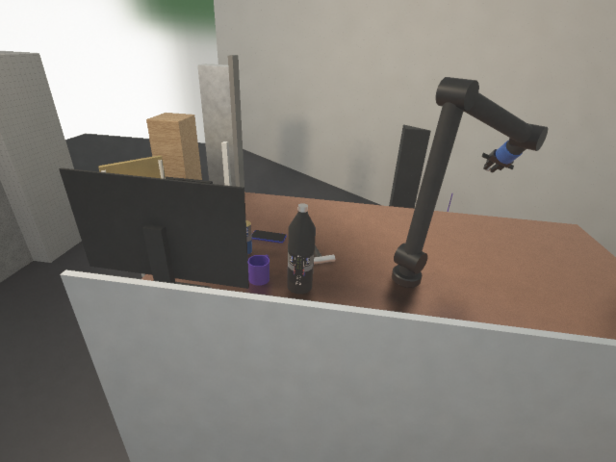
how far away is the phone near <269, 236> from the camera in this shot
1487 mm
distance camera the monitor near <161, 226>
968 mm
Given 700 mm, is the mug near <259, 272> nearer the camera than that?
no
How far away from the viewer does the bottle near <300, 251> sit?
1089 mm
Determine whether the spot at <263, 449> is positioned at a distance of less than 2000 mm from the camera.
yes
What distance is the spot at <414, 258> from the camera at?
1179 mm
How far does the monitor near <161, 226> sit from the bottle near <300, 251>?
415 mm
